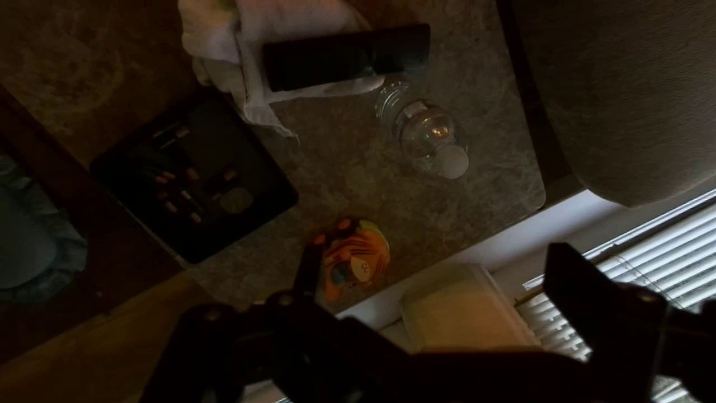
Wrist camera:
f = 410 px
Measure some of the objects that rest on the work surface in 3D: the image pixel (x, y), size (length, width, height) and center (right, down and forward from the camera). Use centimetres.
clear bottle: [428, 135]; [5.9, 4.2, 19.7]; [5.9, -8.6, 43.9] cm
black tray: [196, 175]; [17.3, 17.2, 4.3]; [-19.2, -3.0, 51.1] cm

